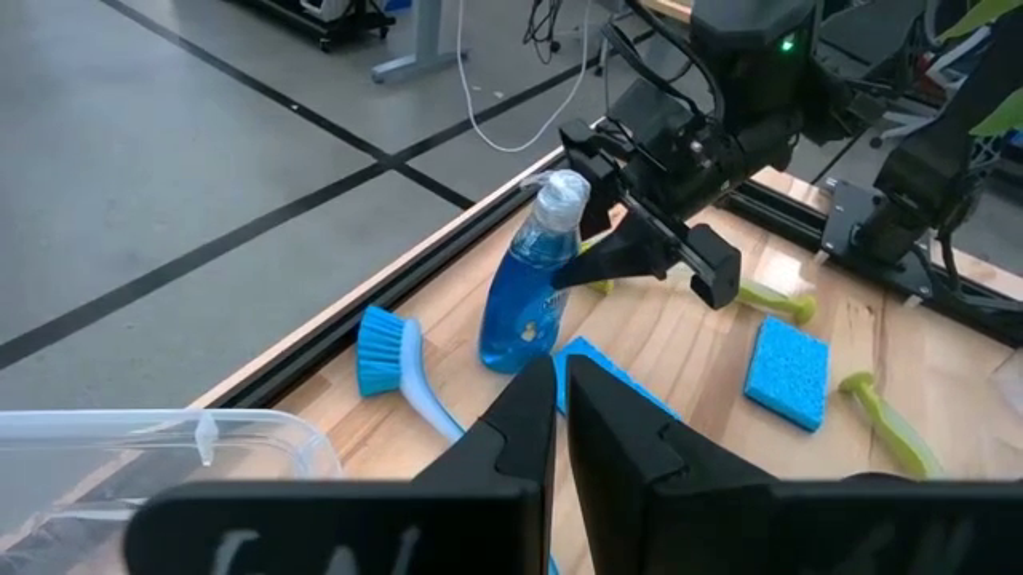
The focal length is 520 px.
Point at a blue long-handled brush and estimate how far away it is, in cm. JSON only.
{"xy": [389, 345], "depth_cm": 36.9}
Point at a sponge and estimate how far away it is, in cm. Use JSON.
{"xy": [787, 377], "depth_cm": 44.6}
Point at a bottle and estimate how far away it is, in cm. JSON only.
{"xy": [523, 310], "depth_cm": 36.6}
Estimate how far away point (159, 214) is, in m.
1.640
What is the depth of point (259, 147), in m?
2.006
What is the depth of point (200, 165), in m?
1.858
